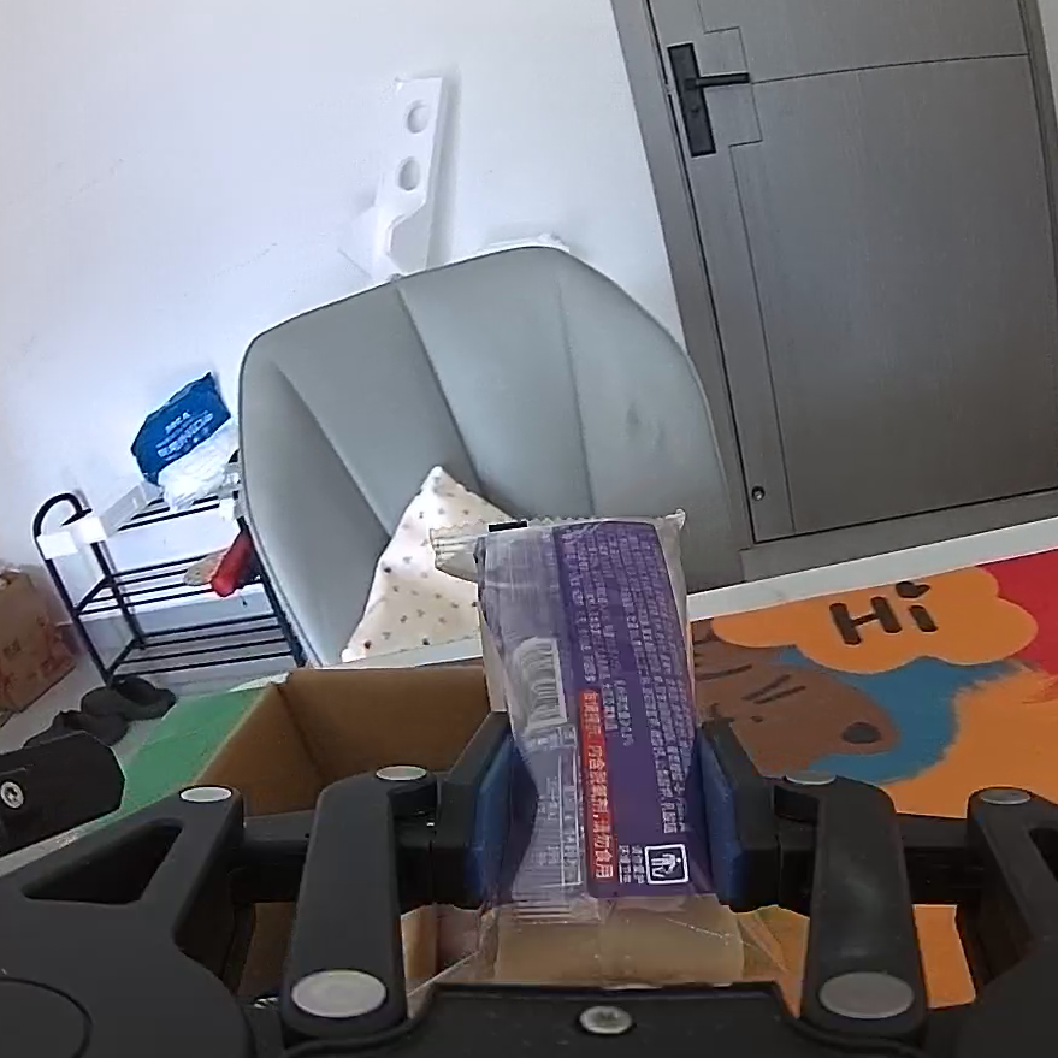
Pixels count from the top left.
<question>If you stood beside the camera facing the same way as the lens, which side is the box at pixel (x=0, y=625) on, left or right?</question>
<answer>Left.</answer>
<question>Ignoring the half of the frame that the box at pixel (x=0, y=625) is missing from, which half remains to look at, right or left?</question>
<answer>Left.</answer>
